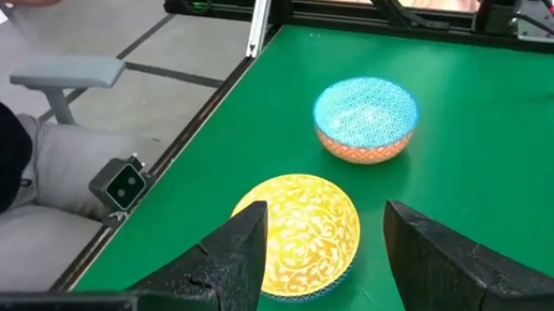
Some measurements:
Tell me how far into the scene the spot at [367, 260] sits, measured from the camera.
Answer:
roughly 13.4 in
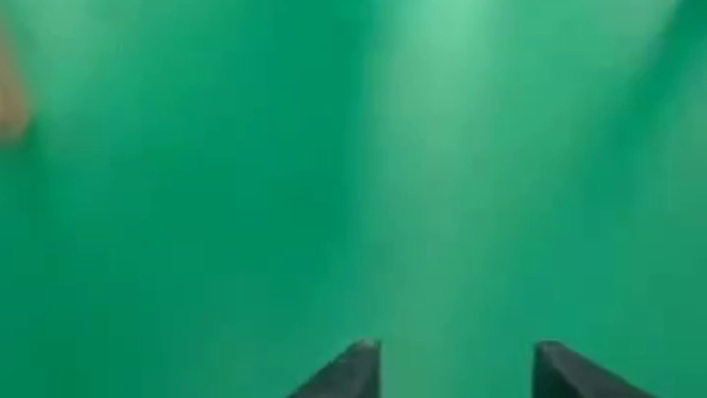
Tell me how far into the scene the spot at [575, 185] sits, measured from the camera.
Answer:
roughly 15.6 in
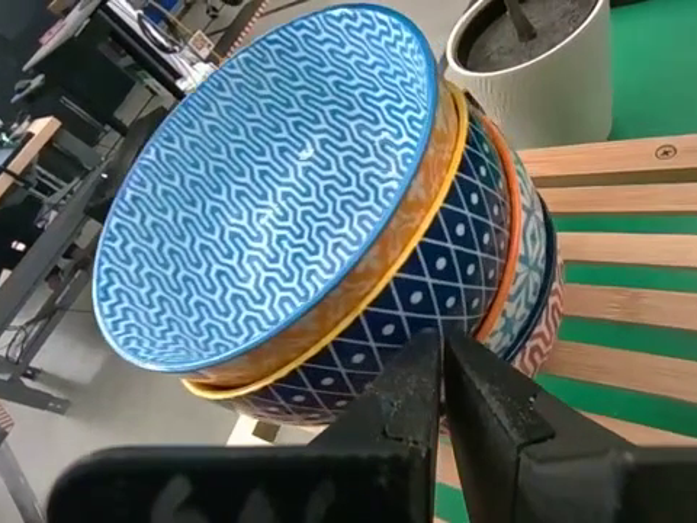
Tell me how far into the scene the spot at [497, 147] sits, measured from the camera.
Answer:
roughly 4.9 in
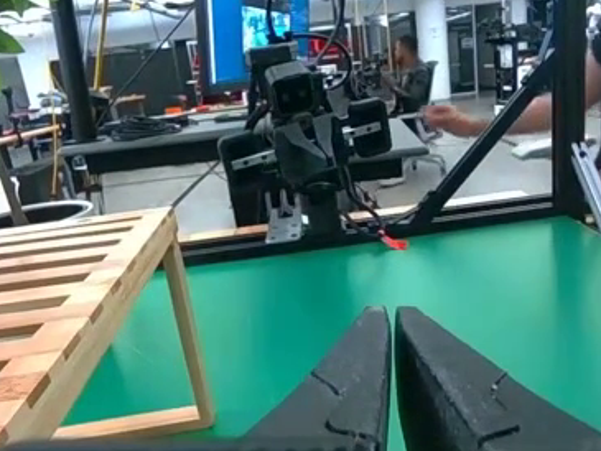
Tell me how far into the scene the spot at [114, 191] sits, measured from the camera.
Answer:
roughly 50.7 in
